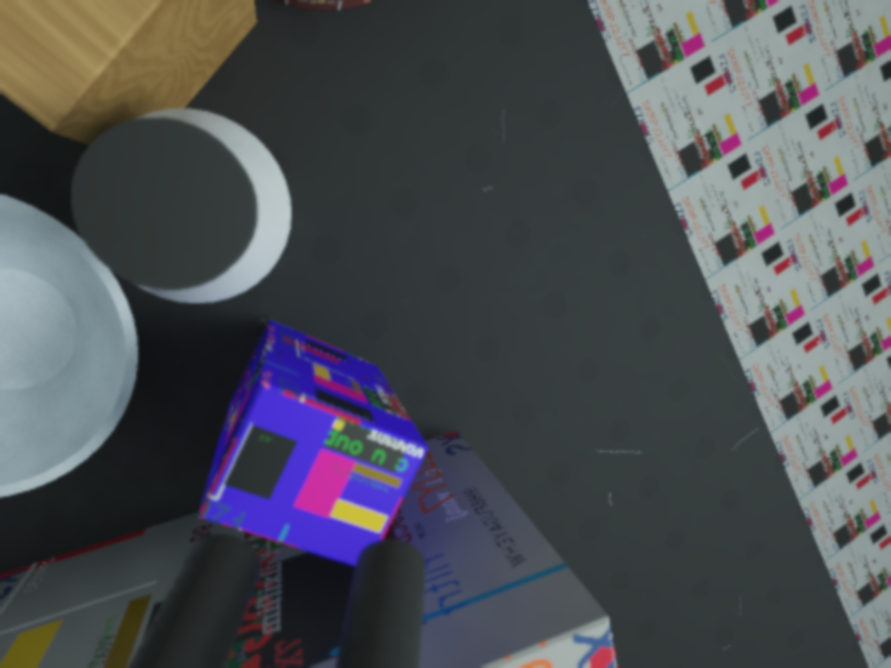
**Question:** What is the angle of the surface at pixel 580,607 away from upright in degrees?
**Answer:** 0 deg

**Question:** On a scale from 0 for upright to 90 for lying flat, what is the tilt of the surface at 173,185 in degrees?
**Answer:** 90 deg

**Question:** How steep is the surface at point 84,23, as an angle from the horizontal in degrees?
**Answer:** 0 deg

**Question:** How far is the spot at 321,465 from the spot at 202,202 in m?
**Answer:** 0.064 metres

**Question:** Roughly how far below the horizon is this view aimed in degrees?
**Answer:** 72 deg

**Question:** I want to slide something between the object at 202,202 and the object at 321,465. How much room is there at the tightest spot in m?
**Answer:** 0.018 metres

